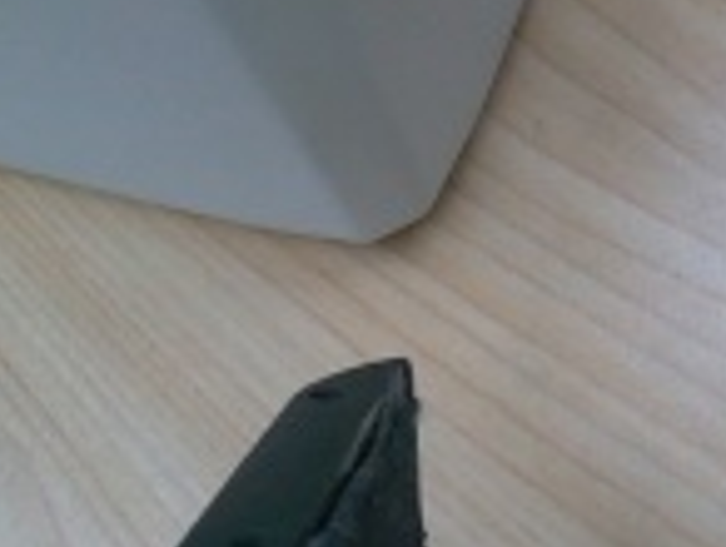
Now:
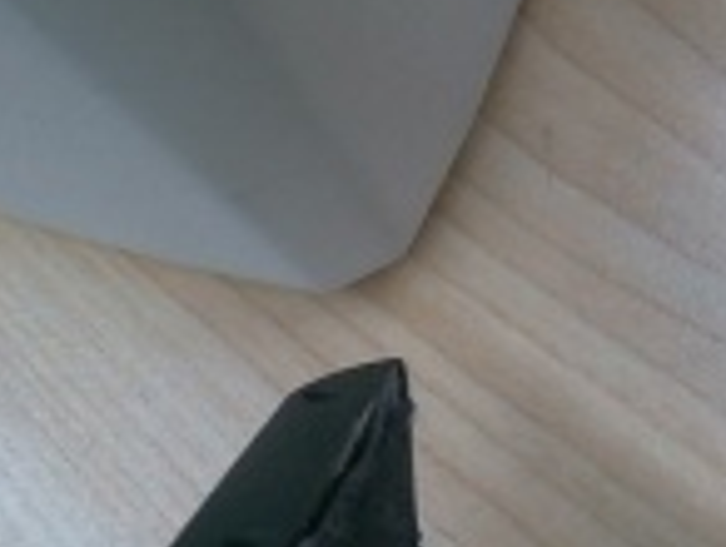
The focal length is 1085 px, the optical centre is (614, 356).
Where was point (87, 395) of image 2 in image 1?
[170, 336]
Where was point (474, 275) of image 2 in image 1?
[484, 235]
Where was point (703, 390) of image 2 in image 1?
[668, 317]
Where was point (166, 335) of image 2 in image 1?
[235, 288]
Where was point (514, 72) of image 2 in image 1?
[512, 78]
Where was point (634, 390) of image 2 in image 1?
[613, 319]
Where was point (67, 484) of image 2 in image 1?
[155, 406]
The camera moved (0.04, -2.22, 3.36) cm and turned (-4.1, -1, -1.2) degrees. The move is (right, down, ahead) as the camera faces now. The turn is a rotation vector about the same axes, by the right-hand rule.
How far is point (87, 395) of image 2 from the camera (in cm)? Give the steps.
Match in image 1: (170, 336)
Lens distortion: small
Corrected for the turn = (170, 336) rotated by (4.1, 1, 1.2) degrees = (191, 249)
Disparity in y = 249 − 395 = -146 px
Pixels from centre = 249 − 356 = -107 px
Depth = (focal length × move down − pixels from centre × move ahead) / disparity = (1085 × (-2.22) − (-107) × 3.36) / (-146) = (-2408.7 − (-359.52)) / (-146) = -2049.18 / (-146) = 14.0 cm
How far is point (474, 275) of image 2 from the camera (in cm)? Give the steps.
Match in image 1: (484, 235)
Lens distortion: small
Corrected for the turn = (484, 235) rotated by (4.1, 1, 1.2) degrees = (505, 153)
Disparity in y = 153 − 275 = -122 px
Pixels from centre = 153 − 356 = -203 px
Depth = (focal length × move down − pixels from centre × move ahead) / disparity = (1085 × (-2.22) − (-203) × 3.36) / (-122) = (-2408.7 − (-682.08)) / (-122) = -1726.62 / (-122) = 14.2 cm
